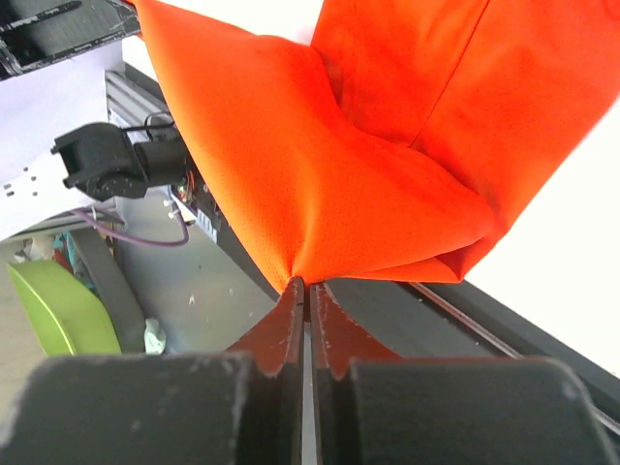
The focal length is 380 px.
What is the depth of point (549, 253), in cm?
23.4
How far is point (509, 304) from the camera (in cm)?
25.9
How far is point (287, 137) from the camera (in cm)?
19.1
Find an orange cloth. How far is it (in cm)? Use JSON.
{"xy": [380, 150], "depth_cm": 23.9}
